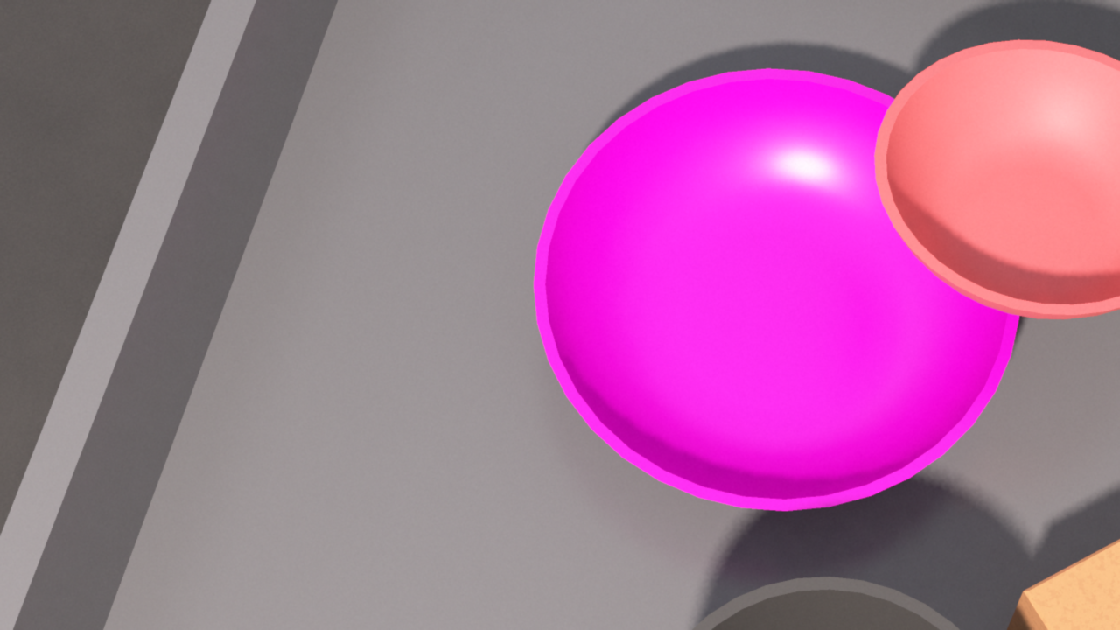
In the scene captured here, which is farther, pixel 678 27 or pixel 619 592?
pixel 678 27

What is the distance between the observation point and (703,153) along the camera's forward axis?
73.3cm

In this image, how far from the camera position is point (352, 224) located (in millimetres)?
740

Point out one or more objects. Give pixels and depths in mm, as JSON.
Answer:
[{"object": "bowl", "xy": [757, 299], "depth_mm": 724}]

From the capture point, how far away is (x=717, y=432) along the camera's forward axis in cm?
70.8

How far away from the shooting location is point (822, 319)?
72.1 centimetres

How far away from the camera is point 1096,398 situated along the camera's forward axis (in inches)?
28.15

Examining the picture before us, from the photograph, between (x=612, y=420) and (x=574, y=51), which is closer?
(x=612, y=420)

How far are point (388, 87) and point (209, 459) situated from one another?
0.12 meters

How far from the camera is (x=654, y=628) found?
69.2 centimetres

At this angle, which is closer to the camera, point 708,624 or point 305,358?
point 708,624

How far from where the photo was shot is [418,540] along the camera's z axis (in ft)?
2.31

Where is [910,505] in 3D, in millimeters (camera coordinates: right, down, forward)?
(91, 49, 704)

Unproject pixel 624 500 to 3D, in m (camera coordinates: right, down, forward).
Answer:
(0.017, 0.048, 0.706)

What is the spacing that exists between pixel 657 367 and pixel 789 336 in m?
0.04

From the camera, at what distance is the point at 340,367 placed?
72.3 centimetres

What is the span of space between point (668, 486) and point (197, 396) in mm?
127

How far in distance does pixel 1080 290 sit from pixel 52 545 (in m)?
0.26
